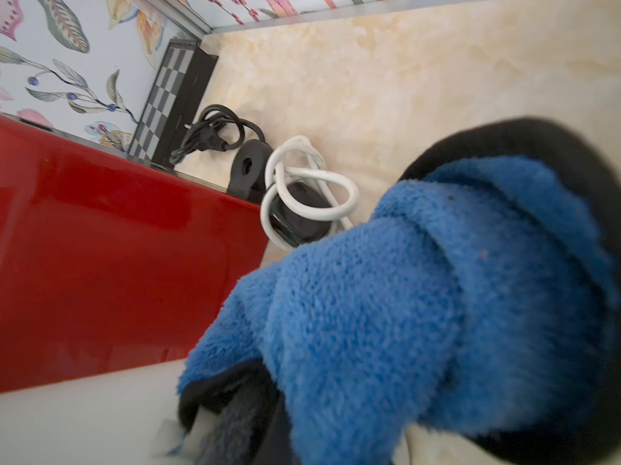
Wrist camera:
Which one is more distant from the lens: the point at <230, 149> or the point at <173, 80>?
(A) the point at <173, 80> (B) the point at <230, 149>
(A) the point at <173, 80>
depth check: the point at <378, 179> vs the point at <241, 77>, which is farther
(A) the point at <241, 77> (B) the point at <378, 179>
(A) the point at <241, 77>
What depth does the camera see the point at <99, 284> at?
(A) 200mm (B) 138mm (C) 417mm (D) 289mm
(A) 200mm
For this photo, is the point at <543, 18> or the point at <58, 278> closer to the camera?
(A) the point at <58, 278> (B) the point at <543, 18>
(B) the point at <543, 18>
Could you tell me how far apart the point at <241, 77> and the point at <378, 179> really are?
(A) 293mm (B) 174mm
(A) 293mm
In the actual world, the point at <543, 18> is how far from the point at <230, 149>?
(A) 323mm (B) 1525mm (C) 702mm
(A) 323mm
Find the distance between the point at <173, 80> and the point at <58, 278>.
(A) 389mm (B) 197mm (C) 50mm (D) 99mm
(A) 389mm
